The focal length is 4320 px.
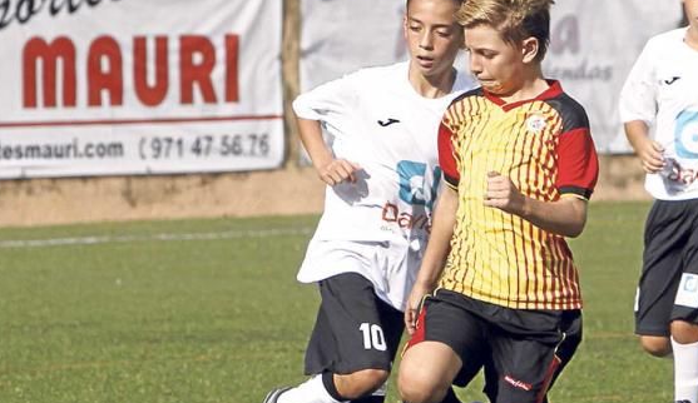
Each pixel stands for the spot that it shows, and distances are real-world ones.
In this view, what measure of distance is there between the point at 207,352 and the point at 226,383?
2.15 metres

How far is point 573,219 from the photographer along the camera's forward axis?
38.3ft

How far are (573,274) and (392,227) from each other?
4.19 feet

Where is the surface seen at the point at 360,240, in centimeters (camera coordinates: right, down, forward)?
(4, 12, 1341)

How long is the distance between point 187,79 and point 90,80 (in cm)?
99

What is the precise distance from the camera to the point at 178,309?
26405 millimetres

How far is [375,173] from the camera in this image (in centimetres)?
1356

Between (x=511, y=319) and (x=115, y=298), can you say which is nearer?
(x=511, y=319)

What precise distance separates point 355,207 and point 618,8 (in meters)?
27.4

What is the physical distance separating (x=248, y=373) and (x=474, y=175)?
29.9 feet

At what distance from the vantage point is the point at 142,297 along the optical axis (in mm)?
27808

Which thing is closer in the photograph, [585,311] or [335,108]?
[335,108]

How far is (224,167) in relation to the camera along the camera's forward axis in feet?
128

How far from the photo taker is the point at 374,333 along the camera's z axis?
43.0ft

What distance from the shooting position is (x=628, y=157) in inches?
1623

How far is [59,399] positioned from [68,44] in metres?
18.3

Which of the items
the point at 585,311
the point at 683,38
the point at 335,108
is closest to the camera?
the point at 335,108

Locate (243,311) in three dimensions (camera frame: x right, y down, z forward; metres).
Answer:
(-0.64, 0.67, 26.24)

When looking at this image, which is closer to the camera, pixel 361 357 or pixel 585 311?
pixel 361 357

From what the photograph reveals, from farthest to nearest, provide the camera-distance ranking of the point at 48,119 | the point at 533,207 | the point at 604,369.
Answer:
the point at 48,119, the point at 604,369, the point at 533,207

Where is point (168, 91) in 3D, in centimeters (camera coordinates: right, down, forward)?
(-160, -97, 3819)

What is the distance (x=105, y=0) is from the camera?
125 feet

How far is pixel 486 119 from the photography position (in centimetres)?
1224
